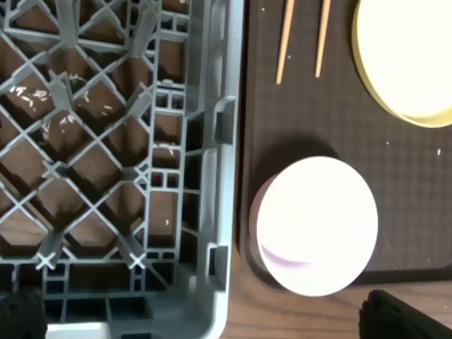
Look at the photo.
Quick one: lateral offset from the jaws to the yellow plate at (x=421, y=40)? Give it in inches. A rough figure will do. 10 inches to the right
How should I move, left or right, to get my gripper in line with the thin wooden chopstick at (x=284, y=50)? right
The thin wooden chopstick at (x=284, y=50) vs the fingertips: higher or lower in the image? higher
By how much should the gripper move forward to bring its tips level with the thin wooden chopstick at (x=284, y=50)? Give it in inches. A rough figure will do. 12 inches
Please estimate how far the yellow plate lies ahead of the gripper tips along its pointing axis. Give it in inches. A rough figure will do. 14 inches
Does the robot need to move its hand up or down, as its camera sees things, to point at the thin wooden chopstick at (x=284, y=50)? up
